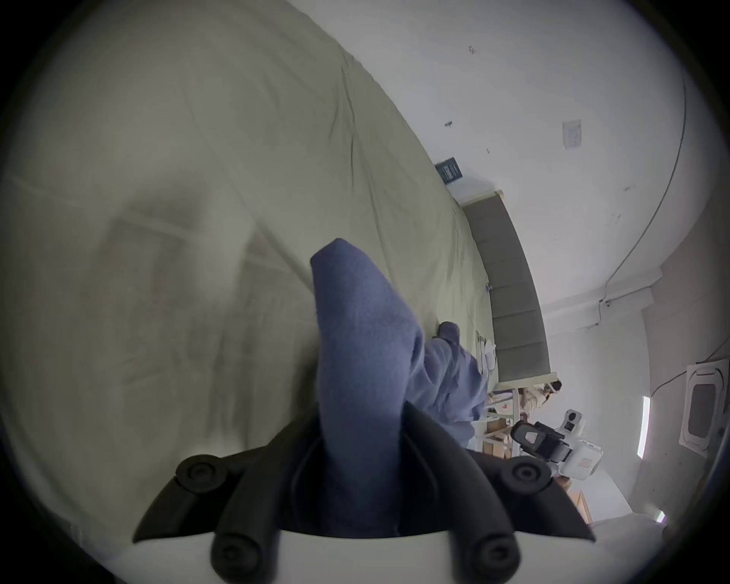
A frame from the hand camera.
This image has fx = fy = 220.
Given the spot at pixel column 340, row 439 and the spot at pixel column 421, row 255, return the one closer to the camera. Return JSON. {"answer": "spot at pixel column 340, row 439"}
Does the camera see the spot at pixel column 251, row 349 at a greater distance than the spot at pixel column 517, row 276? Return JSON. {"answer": false}
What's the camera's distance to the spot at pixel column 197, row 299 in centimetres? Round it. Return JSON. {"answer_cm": 10}
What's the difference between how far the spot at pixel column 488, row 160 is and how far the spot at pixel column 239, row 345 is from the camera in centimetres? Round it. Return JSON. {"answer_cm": 91}
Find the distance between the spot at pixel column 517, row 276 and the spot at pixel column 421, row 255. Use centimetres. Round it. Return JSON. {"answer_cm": 96}
